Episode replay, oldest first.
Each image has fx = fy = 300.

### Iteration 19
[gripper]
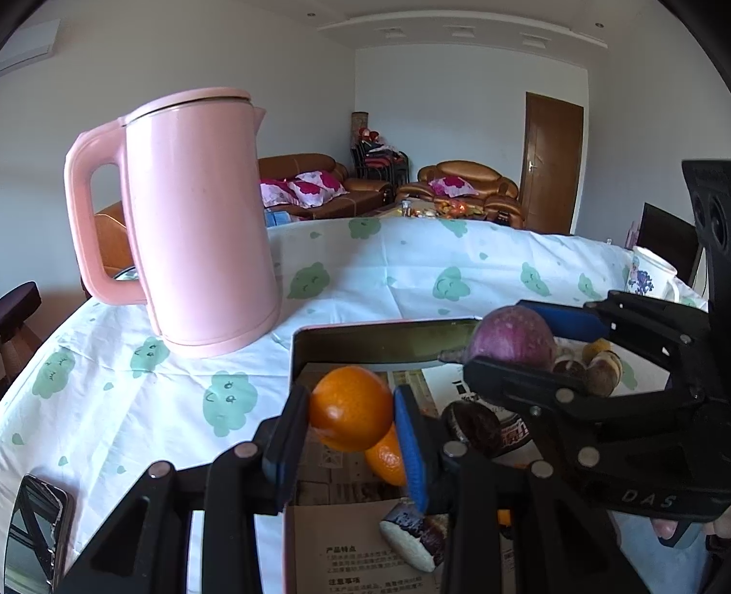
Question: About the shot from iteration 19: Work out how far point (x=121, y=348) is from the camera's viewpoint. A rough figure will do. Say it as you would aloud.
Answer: twenty-three centimetres


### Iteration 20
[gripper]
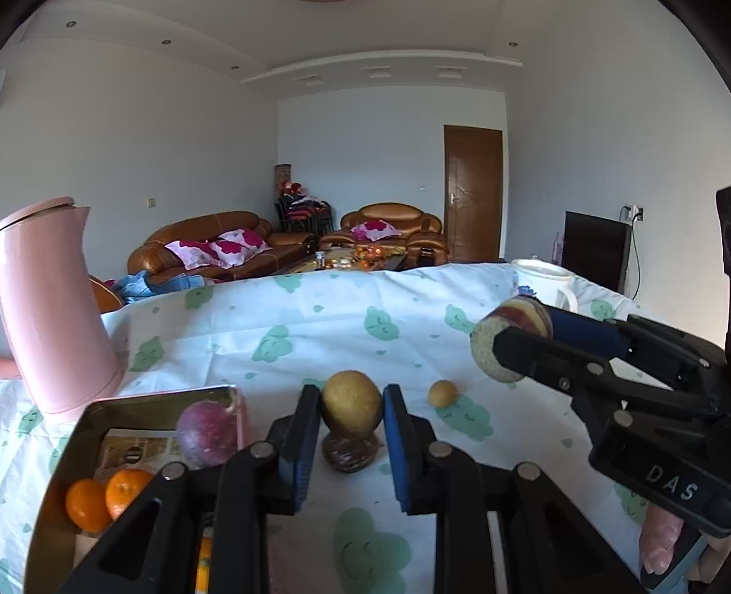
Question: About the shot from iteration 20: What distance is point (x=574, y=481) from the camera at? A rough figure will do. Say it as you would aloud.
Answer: fifteen centimetres

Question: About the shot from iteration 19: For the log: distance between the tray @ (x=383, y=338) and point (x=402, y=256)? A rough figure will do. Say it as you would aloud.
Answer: eighteen centimetres

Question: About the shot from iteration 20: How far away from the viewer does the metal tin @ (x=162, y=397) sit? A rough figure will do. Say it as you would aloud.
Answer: eighteen centimetres

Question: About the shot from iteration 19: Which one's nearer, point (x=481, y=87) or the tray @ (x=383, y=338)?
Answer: the tray @ (x=383, y=338)

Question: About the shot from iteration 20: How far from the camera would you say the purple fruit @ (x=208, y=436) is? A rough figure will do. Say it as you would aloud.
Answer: fifteen centimetres

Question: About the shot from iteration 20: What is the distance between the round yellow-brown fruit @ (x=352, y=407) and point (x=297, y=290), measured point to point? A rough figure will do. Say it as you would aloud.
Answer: thirty-two centimetres

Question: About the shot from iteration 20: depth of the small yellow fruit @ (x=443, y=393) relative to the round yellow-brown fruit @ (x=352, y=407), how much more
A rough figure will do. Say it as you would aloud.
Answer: fourteen centimetres

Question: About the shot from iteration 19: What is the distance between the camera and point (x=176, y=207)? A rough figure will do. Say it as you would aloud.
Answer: eighteen centimetres

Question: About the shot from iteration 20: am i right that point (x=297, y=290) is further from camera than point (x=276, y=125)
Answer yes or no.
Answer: no

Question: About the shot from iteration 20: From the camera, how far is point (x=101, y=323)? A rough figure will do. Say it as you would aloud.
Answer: twenty-four centimetres

